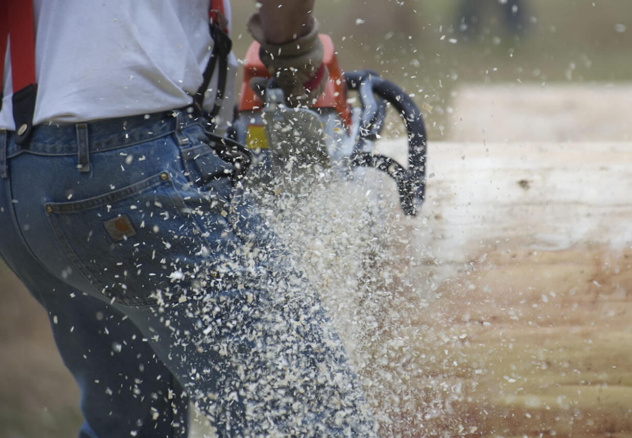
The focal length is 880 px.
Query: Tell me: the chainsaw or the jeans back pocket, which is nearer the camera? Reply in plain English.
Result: Of the two, the chainsaw and the jeans back pocket, the one nearest the camera is the jeans back pocket.
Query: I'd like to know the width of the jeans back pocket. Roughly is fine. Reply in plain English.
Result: From the image, the width of the jeans back pocket is estimated at 0.15 metres.
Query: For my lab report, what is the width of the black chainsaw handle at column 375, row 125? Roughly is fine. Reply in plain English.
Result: Side to side, the width of the black chainsaw handle at column 375, row 125 is about 0.12 metres.
